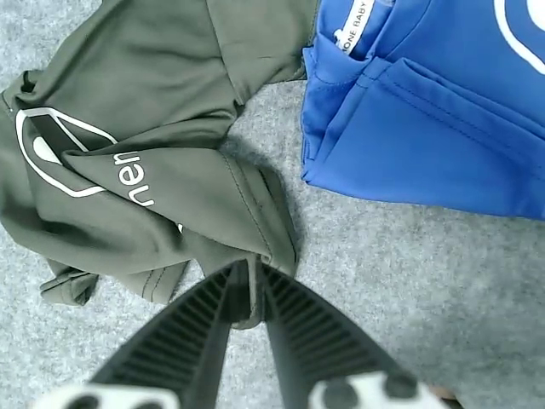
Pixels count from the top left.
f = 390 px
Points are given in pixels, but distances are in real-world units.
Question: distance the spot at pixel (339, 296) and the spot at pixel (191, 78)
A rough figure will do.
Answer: 14 cm

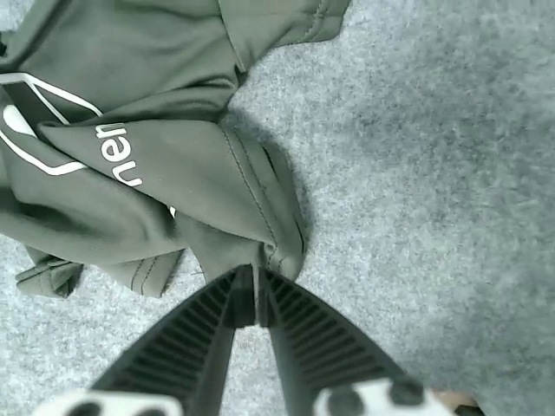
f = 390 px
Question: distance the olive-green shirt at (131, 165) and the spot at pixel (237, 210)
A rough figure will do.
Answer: 5 cm

